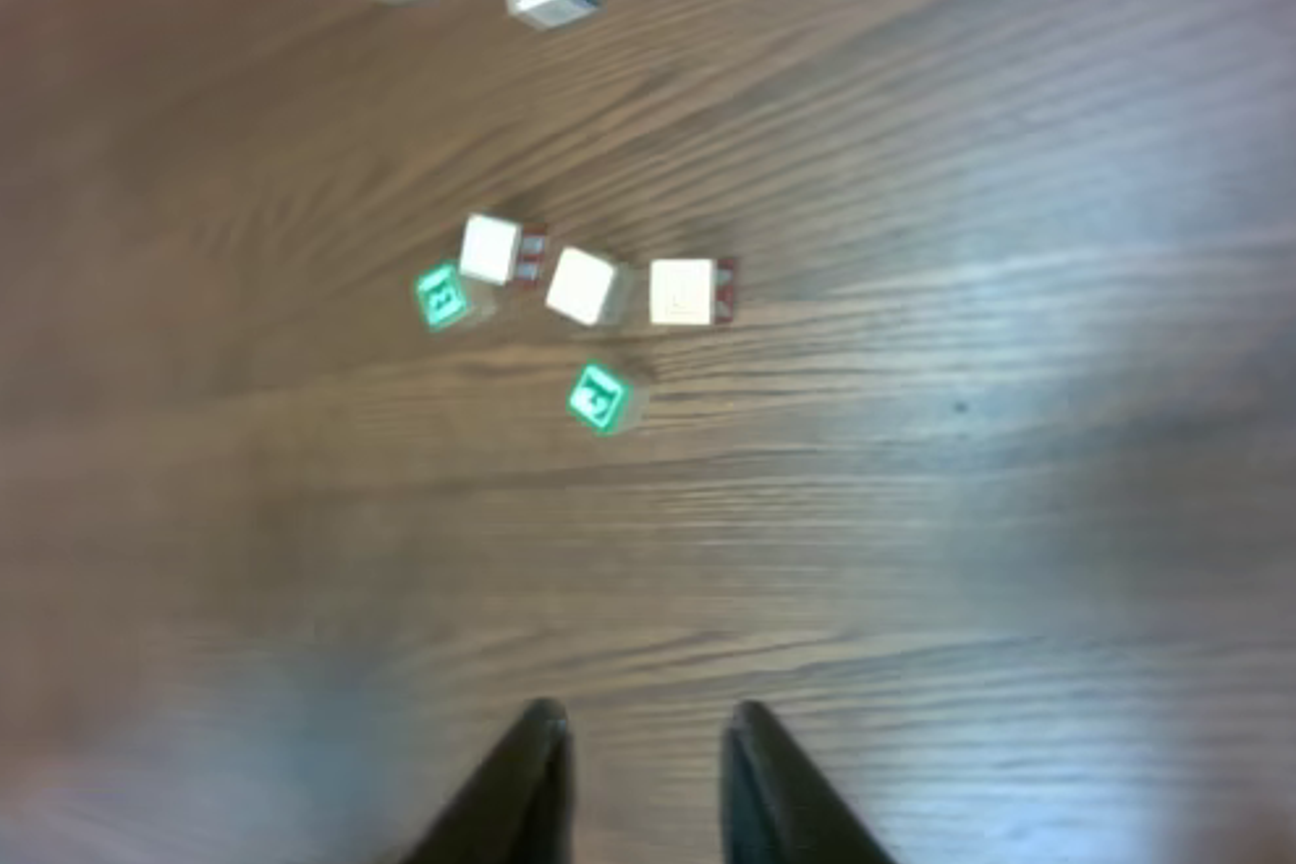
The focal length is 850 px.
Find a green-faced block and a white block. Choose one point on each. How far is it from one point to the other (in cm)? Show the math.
Green-faced block: at (600, 399), depth ≈ 42.4 cm
White block: at (587, 278), depth ≈ 41.7 cm
Gap across the image ≈ 5.9 cm
Depth gap = 42.4 − 41.7 = 0.7 cm
Total distance = √(gap across the image² + depth gap²) = √(5.9² + 0.7²) = 5.9 cm
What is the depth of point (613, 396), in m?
0.421
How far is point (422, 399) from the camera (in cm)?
51.1
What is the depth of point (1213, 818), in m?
0.350
